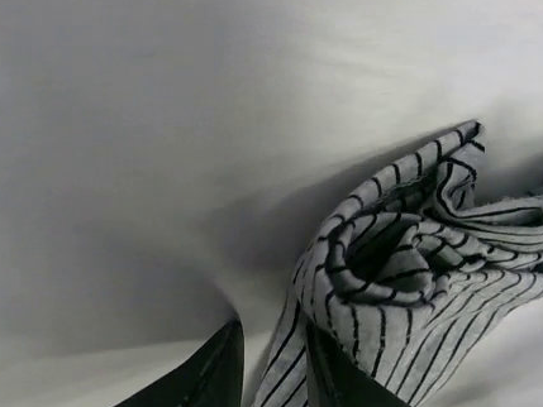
Q1. does the gripper need to shift left to line up with the striped cloth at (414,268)
A1. no

Q2. Tell me the distance from the camera to the striped cloth.
A2. 5 in, roughly.

